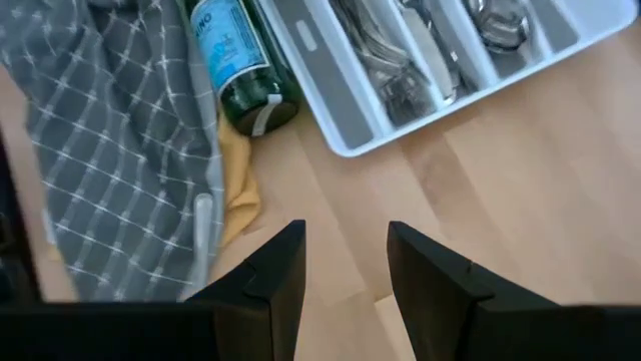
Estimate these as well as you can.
> Quick one: depth of pixel column 491, row 38? Answer in cm. No need to be exact. Answer in a sentence.
Looking through the camera, pixel column 491, row 38 is about 32 cm away.
> depth of pixel column 119, row 270
Answer in cm. No need to be exact. Answer in a sentence.
Pixel column 119, row 270 lies at roughly 34 cm from the camera.
> Check: pixel column 455, row 154 nearer than 50 cm to camera?
yes
> closer one? pixel column 148, row 80 / pixel column 620, row 27
Answer in a sentence.
Of pixel column 620, row 27 and pixel column 148, row 80, the one nearer the lens is pixel column 620, row 27.
